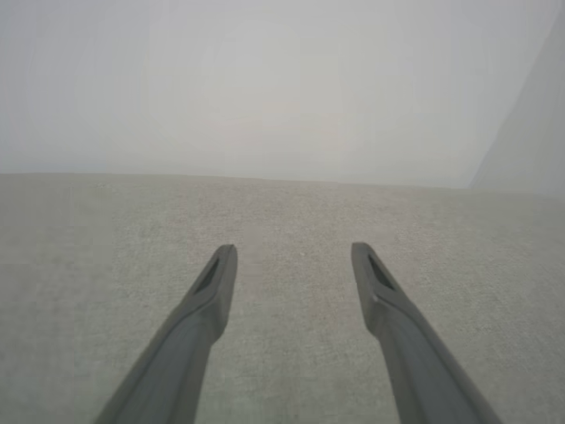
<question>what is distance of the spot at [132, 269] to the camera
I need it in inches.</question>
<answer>Depth: 8.8 in.</answer>
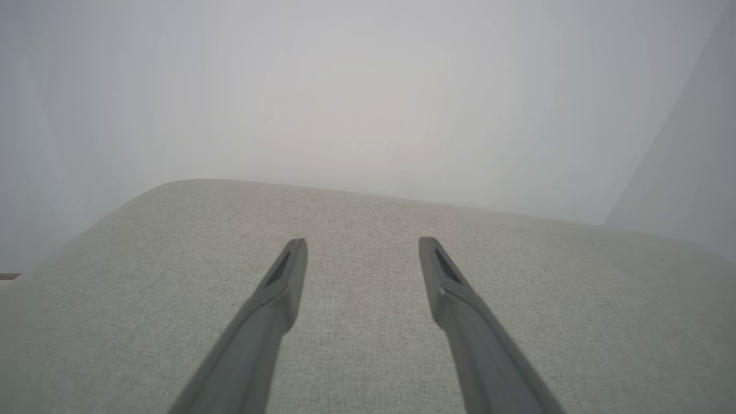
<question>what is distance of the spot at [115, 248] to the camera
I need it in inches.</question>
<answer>Depth: 11.7 in.</answer>
